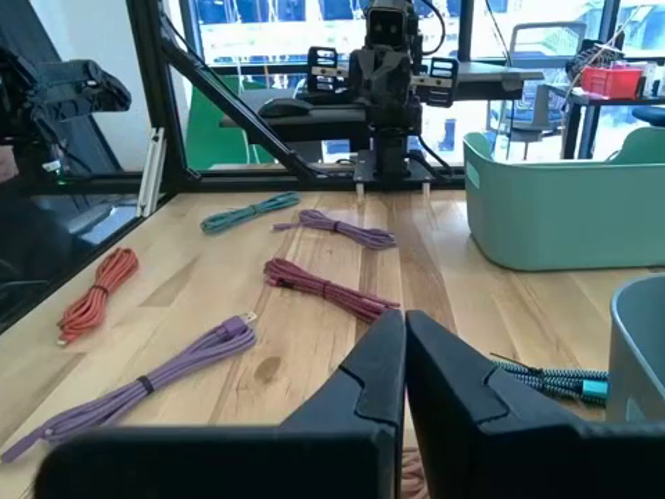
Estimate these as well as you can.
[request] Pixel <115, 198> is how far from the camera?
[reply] 30.1in
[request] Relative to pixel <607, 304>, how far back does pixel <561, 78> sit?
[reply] 92.4in
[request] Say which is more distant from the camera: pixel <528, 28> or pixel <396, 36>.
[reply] pixel <528, 28>
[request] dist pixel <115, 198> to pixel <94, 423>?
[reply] 21.2in
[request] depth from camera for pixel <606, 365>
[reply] 13.0in
